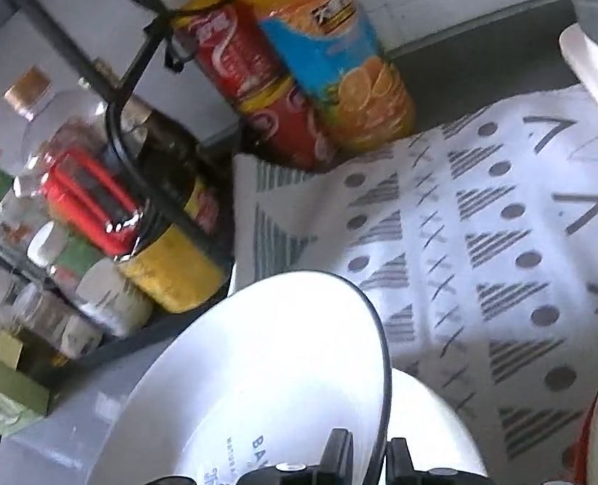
Kindly provide the distance between point column 249, row 234 and point column 99, row 301. [cm] Answer in JSON.
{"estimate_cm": 15.9}

distance the patterned cloth at column 535, row 216 and point column 101, row 344
[cm] Answer in JSON.
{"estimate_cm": 42.4}

Could you figure out which of point column 101, row 344 and the patterned cloth at column 535, row 216 is farther away? Answer in JSON.
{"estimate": "point column 101, row 344"}

What is the distance between the camera and point column 99, row 301? [cm] Answer in JSON.
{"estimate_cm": 46.2}

Who is nearer to the camera, point column 439, row 380 or point column 342, row 108? Answer in JSON.
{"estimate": "point column 439, row 380"}

